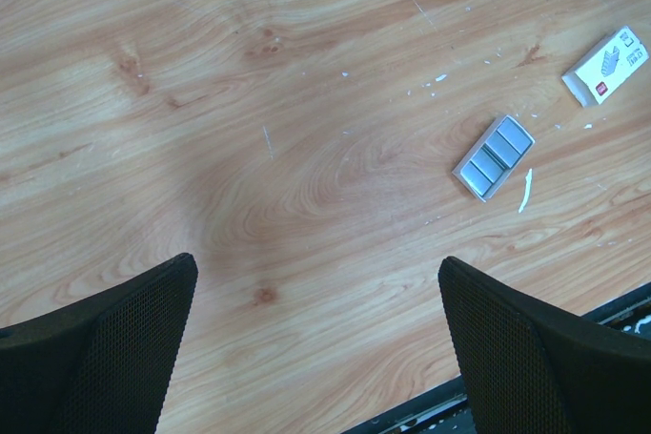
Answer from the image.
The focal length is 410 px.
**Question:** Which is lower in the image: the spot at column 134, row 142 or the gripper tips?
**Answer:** The gripper tips

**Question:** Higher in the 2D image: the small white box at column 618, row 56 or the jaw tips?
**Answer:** The small white box at column 618, row 56

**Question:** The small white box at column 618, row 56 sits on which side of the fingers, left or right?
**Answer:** Right

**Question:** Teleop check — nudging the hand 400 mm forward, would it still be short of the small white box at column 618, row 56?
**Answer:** Nope

